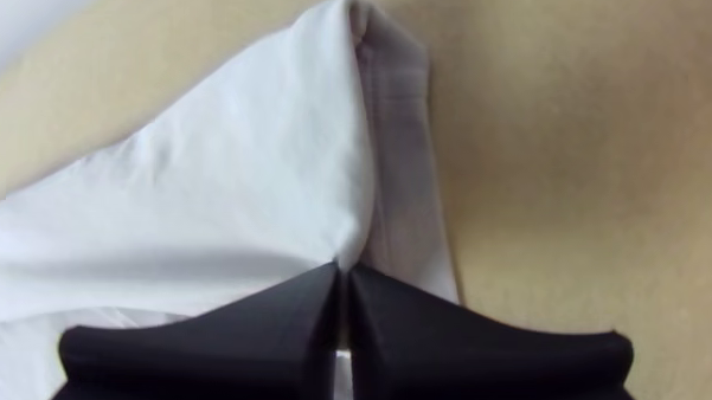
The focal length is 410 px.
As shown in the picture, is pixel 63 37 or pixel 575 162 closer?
pixel 575 162

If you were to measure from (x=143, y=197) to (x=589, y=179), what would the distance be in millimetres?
179

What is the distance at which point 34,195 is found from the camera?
0.625ft

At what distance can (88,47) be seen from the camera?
222 millimetres

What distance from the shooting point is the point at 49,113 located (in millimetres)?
218

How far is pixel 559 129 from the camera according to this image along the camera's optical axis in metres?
0.129

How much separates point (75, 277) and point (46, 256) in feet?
0.094

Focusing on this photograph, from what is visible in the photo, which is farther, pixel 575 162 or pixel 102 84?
pixel 102 84

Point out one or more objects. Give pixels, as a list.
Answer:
- shirt (252, 157)

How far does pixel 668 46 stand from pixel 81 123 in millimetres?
305

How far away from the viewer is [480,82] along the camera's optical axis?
14.1 cm

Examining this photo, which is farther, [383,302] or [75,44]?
[75,44]

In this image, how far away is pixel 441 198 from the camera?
13.5 centimetres

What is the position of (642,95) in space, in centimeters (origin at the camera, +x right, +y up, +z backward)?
(10.8, 3.7, -12.2)

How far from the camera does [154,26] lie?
203mm

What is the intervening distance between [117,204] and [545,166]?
18.1 centimetres

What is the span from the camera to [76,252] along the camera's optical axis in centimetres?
17.2

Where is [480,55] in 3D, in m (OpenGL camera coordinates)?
(0.048, 0.055, -0.144)
